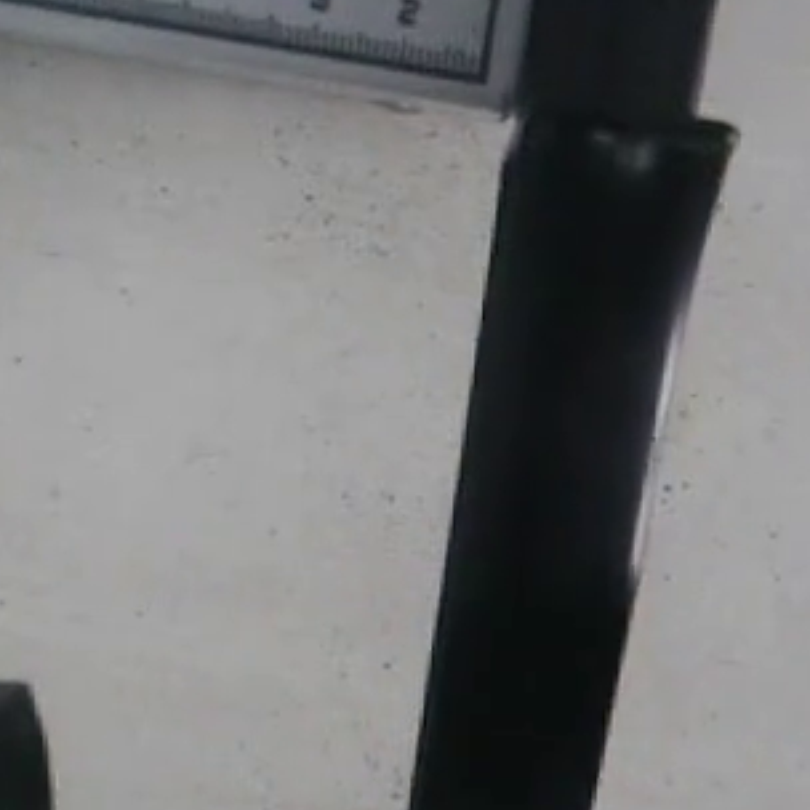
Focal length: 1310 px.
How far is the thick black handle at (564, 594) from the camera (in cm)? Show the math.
Physical size: about 1.8 cm
Opposite edges: (446, 569), (629, 608)
Size in the image = sqrt((629 - 446)^2 + (608 - 569)^2) = 187 px
Depth = focal length * physical size / size in the image = 1310 * 1.8 / 187 = 12.6 cm
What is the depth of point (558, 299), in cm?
11.9
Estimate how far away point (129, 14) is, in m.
0.150
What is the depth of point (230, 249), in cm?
19.3
